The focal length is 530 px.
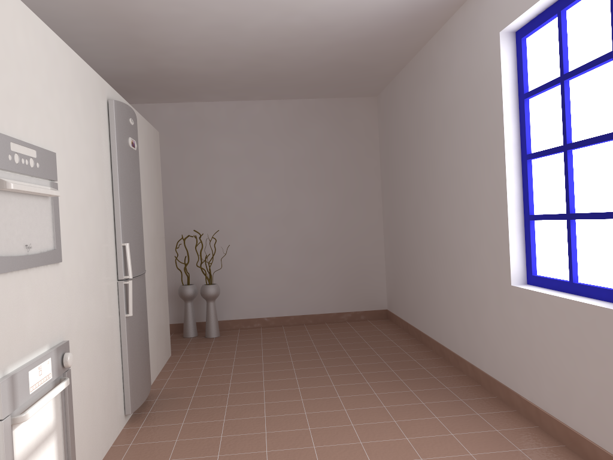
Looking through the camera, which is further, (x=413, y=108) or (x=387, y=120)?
(x=387, y=120)

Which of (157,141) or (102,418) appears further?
(157,141)

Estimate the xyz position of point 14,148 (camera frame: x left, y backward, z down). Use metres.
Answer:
(1.00, -1.83, -0.28)

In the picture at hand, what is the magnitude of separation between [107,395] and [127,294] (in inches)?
23.3

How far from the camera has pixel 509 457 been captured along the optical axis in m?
2.44

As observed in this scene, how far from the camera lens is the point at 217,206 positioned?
582 centimetres

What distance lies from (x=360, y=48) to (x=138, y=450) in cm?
327

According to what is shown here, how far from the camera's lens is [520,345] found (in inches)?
116

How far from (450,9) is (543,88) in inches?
44.2

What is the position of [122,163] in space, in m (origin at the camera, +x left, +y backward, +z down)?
(1.09, -3.15, -0.40)

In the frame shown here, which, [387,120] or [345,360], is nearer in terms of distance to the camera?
[345,360]

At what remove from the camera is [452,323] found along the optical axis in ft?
13.1

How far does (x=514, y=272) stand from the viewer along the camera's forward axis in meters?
3.02

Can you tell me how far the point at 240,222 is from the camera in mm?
5846

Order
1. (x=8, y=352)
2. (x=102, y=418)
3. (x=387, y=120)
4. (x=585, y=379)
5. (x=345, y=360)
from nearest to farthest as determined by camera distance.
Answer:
(x=8, y=352), (x=585, y=379), (x=102, y=418), (x=345, y=360), (x=387, y=120)

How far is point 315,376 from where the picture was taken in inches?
153

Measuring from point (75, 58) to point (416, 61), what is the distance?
288 cm

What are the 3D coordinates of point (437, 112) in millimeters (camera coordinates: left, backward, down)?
(-1003, -4052, -898)

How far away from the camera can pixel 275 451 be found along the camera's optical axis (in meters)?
2.64

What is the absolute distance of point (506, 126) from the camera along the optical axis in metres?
3.00

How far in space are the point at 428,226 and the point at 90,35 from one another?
2931 mm

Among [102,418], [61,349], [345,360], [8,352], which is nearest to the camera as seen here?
[8,352]

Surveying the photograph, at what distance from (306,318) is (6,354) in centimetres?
435
